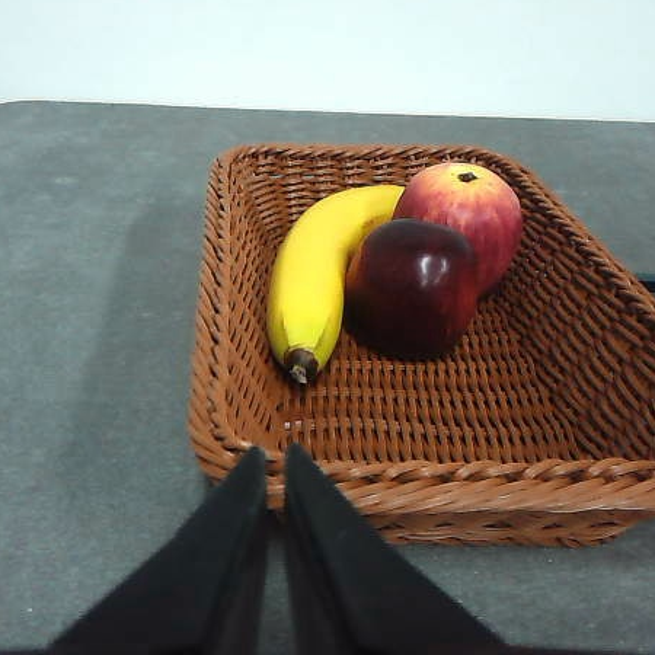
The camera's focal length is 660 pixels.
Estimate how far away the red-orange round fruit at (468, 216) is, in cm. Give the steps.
Actual span: about 6.7 cm
Edges: (421, 173), (512, 257)
Span in the image = sqrt((512 - 421)^2 + (257 - 173)^2) = 124 px
Depth = focal length * actual span / span in the image = 660 * 6.7 / 124 = 35.7 cm
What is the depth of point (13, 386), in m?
0.324
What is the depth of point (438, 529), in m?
0.246
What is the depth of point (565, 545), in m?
0.255
